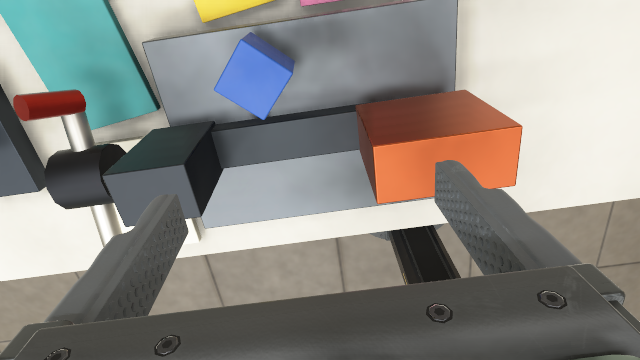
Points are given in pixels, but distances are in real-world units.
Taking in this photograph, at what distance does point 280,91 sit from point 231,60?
0.06 meters

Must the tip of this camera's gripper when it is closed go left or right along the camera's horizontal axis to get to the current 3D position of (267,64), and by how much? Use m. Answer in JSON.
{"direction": "left", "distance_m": 0.047}

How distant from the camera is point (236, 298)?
1791mm

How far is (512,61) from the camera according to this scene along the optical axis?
484 mm

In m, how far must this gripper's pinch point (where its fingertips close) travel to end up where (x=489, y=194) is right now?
0.07

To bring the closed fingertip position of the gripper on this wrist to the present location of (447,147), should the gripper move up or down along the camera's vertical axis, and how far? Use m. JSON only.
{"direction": "up", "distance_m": 0.036}

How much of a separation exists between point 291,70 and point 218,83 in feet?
0.25

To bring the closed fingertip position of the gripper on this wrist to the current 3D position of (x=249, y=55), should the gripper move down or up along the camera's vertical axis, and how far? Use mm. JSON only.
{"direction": "up", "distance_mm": 130}

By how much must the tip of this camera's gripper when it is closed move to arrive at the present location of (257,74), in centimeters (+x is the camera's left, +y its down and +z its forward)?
(5.8, -11.4, 21.0)

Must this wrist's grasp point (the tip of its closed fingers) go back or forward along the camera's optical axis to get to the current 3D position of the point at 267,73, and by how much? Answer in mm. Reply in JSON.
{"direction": "forward", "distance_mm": 210}

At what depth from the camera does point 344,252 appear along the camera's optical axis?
1.68 m

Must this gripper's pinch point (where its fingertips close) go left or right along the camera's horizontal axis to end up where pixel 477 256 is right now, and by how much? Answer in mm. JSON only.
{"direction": "right", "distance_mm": 58}

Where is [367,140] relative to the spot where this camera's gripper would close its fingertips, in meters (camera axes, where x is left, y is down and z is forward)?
(-0.050, -0.045, 0.190)

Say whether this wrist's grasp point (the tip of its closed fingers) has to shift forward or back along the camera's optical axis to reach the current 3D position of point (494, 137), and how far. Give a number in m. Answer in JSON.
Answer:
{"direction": "forward", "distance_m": 0.158}

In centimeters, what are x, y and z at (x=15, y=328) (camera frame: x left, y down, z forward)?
(150.6, 73.4, 183.6)

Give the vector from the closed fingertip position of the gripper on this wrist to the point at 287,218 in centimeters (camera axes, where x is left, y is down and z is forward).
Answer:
(4.6, 5.3, 42.0)

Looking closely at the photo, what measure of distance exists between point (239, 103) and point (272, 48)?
7.9 centimetres

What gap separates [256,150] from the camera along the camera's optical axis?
451 mm

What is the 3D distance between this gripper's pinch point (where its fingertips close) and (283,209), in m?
0.37

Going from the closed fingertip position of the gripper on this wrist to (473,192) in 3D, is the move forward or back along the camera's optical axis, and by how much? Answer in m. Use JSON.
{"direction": "back", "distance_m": 0.033}
